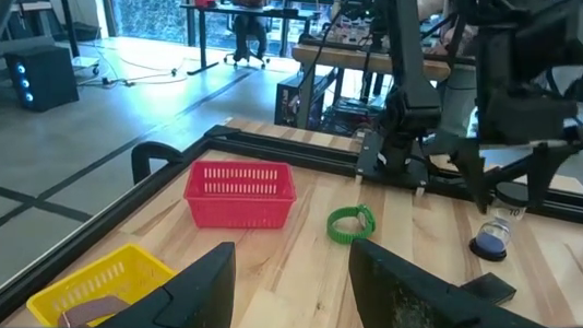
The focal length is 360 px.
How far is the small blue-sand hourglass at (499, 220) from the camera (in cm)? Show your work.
Actual size ≈ 10.7 cm
Opposite edges: (484, 258), (515, 184)
Size in the image = sqrt((515 - 484)^2 + (258 - 184)^2) = 80 px
Depth = focal length * actual size / size in the image = 360 * 10.7 / 80 = 48.1 cm
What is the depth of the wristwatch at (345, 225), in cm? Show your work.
Actual size ≈ 6.8 cm
Opposite edges: (328, 232), (372, 216)
Size in the image = sqrt((372 - 328)^2 + (232 - 216)^2) = 47 px
Depth = focal length * actual size / size in the image = 360 * 6.8 / 47 = 52.1 cm
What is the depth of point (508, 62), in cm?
38.2
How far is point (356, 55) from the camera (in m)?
1.751
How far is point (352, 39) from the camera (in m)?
1.913
